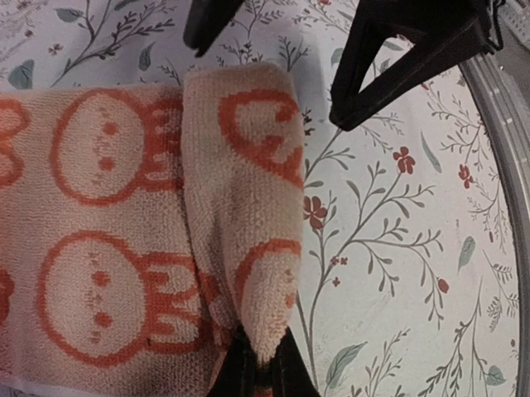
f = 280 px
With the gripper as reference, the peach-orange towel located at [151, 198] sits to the left.
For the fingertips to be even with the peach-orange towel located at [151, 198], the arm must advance 2.5 cm.
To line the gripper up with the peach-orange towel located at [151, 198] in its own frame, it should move 4.1 cm left and 4.4 cm up.
